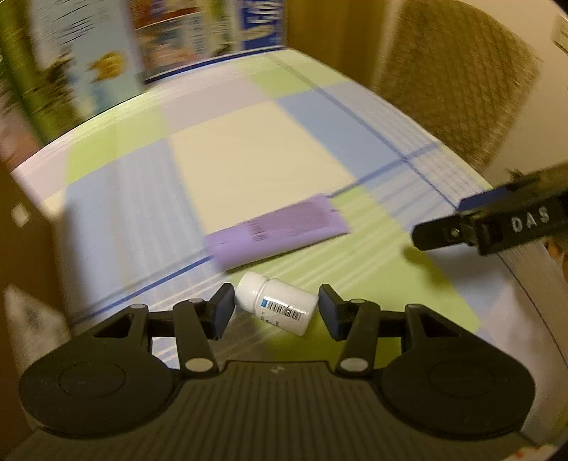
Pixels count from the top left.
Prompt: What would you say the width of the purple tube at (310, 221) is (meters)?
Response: 0.031 m

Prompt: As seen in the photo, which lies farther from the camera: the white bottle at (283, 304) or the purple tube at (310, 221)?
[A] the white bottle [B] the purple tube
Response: [B] the purple tube

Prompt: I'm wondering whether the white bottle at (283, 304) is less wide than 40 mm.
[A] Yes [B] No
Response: [A] Yes

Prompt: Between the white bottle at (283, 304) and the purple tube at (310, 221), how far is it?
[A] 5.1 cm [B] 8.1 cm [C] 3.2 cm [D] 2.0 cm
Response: [B] 8.1 cm

